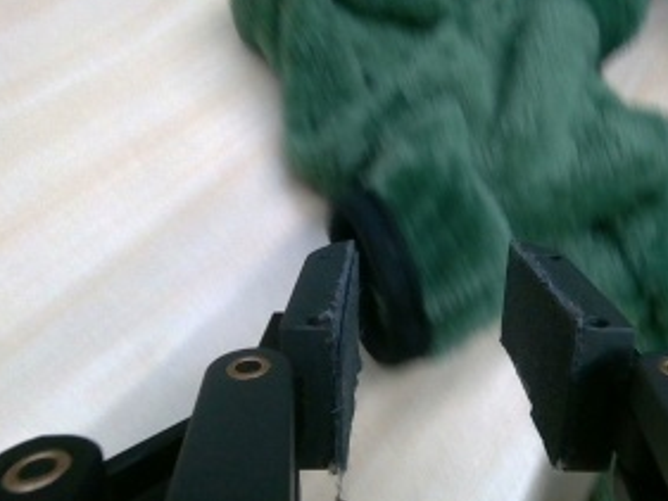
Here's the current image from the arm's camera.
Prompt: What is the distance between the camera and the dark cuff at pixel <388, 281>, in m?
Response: Its depth is about 0.143 m.

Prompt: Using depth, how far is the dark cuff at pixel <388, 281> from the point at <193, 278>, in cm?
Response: roughly 6.7 cm

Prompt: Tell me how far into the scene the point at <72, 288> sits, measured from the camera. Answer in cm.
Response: Roughly 16.9 cm from the viewpoint.

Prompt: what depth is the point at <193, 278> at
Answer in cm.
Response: Looks like 17.3 cm.

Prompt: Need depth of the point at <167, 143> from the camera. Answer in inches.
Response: About 7.7 in.

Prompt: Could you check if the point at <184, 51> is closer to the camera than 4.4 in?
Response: Nope.

